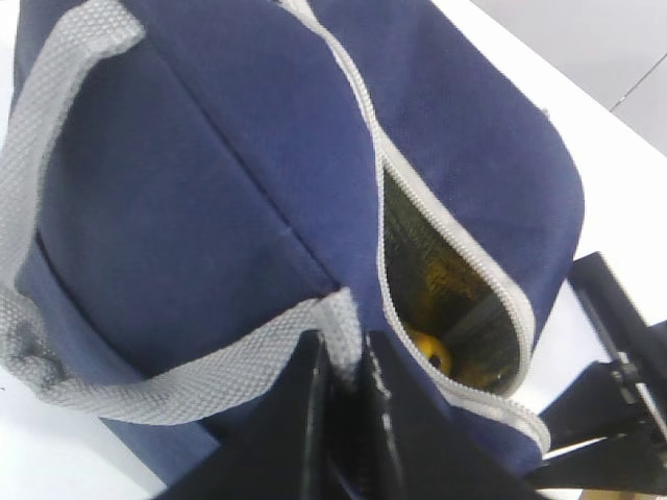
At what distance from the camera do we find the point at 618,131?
28.62 inches

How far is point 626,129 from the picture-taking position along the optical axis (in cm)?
73.9

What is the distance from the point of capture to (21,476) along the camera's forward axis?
23.6 centimetres

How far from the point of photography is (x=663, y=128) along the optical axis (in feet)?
2.45

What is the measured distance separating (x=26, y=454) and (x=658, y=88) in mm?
832

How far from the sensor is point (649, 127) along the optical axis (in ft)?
2.48

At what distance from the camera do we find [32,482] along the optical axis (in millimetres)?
236

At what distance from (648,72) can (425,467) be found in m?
0.82

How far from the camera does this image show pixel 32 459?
0.24 meters

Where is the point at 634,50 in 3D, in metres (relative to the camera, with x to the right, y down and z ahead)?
(0.420, -0.255, 0.723)

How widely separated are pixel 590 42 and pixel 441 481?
0.83 meters

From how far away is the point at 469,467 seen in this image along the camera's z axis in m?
0.07

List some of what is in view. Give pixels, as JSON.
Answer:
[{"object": "grey strap handle", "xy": [169, 397]}]

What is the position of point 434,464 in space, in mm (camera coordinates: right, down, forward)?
(14, 31, 70)
